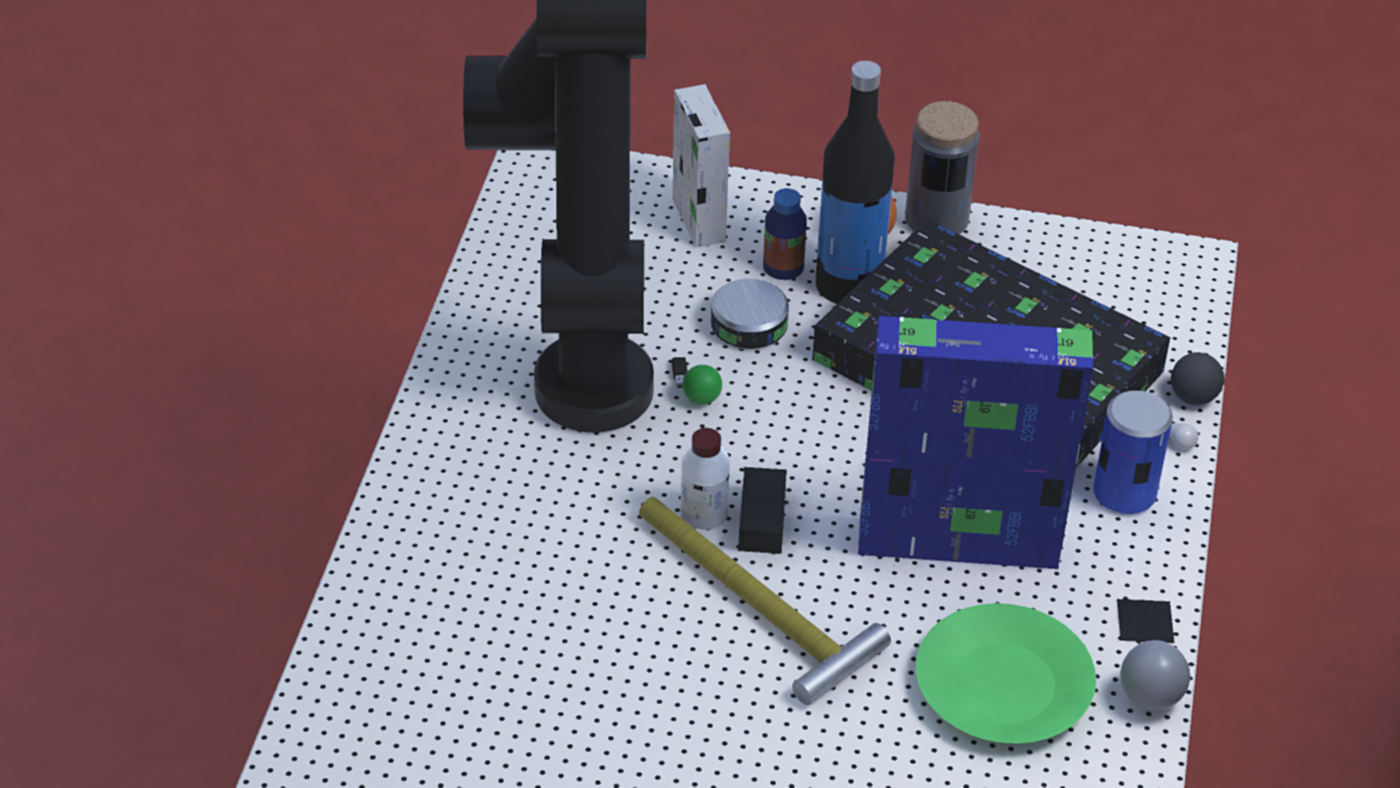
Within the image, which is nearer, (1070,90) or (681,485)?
(681,485)

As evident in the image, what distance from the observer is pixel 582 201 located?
2.692 m

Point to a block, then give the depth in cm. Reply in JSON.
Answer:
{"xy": [762, 510], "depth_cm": 272.9}

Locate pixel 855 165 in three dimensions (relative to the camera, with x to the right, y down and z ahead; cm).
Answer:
(16.5, -24.2, 285.9)

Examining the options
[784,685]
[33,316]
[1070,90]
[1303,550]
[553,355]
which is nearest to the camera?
[784,685]

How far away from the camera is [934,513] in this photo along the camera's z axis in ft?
8.788

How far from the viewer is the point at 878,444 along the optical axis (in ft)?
8.584

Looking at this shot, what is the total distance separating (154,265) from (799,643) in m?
1.699

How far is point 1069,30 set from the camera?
14.622 ft

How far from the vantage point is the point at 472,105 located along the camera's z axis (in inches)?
108.54

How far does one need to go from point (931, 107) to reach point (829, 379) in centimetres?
34.0

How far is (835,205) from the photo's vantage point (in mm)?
2902

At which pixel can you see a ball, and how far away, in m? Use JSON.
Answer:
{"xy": [1155, 675], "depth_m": 2.552}

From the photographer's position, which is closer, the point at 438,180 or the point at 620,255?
the point at 620,255

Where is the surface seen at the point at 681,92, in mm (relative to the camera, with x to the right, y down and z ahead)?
(-21, -335, 3000)

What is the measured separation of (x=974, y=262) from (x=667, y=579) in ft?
1.776

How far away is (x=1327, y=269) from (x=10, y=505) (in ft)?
6.389

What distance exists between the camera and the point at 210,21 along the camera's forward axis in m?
4.426

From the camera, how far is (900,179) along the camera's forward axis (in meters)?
4.177
